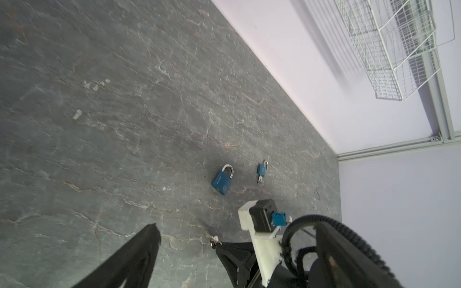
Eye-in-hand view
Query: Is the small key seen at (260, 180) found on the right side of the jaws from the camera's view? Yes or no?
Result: Yes
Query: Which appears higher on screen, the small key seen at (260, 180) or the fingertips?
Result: In the frame, the small key seen at (260, 180) appears higher than the fingertips.
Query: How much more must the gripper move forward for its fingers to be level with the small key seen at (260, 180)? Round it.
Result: Roughly 29cm ahead of the tips.
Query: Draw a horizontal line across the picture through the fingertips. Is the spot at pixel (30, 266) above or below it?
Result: The spot at pixel (30, 266) appears below the fingertips in the picture.
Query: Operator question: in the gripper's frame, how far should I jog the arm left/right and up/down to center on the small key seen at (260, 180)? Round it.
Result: It's 8cm to the right and 20cm down in the gripper's frame.
